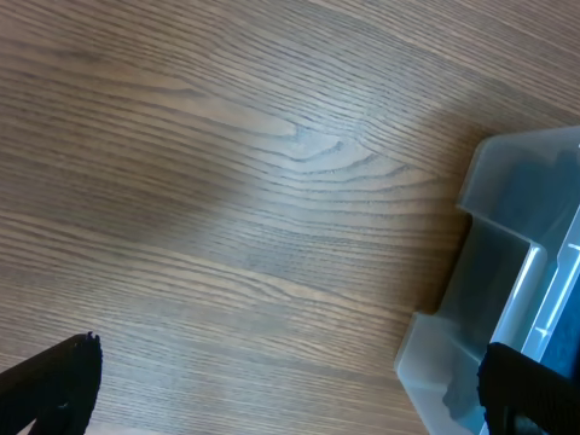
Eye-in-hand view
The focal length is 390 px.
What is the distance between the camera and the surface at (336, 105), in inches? 12.1 in
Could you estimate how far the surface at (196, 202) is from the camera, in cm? 30.2 cm
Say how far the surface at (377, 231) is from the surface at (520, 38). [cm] 19.8 cm
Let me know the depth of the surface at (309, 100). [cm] 30.1 cm
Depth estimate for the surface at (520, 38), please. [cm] 32.2 cm
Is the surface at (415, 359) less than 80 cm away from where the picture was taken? Yes
